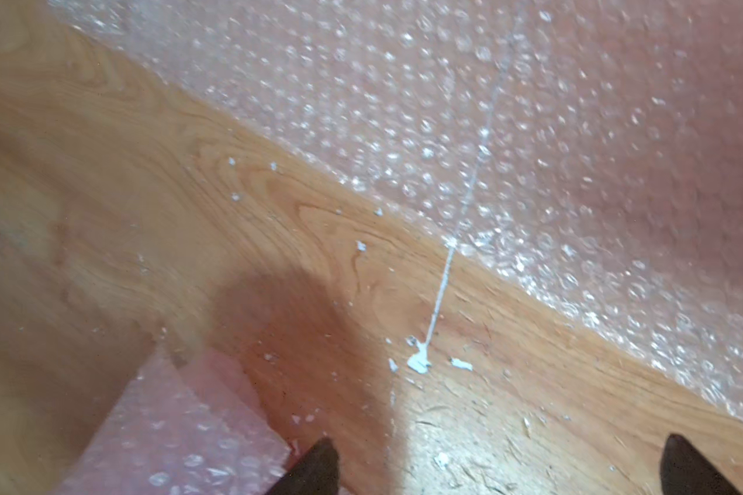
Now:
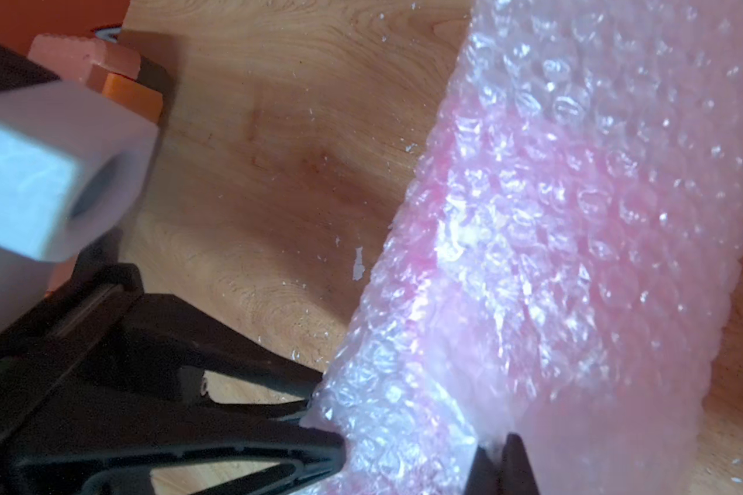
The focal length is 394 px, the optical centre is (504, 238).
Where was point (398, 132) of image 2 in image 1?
[256, 331]
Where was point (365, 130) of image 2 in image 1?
[213, 313]
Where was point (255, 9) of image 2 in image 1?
[48, 65]
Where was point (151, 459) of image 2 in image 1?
moved
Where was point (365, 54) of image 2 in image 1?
[211, 207]
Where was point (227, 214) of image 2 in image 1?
[35, 355]
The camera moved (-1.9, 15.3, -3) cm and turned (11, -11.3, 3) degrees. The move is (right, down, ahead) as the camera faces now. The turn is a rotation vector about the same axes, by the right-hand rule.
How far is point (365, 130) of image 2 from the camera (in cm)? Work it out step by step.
Match in image 1: (213, 313)
Lens distortion: small, but non-square pixels can throw off triangulation
Estimated depth ≈ 25.7 cm
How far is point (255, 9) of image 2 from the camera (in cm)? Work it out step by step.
Match in image 1: (48, 65)
Lens distortion: small, but non-square pixels can throw off triangulation
Estimated depth ≈ 34.2 cm
